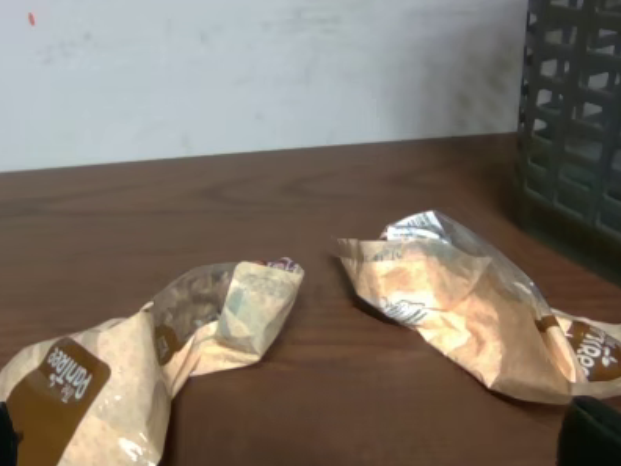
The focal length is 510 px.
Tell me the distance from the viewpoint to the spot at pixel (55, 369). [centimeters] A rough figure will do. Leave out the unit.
27
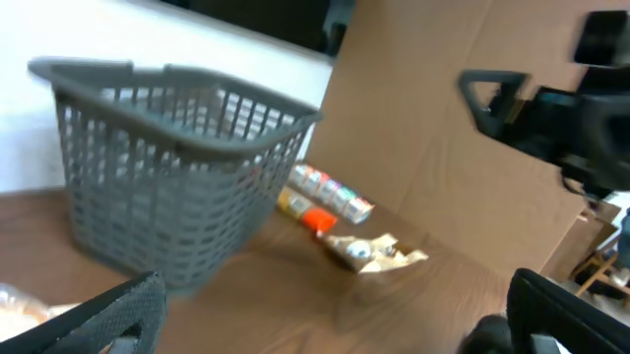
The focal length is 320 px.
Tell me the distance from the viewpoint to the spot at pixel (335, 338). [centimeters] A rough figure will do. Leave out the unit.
50
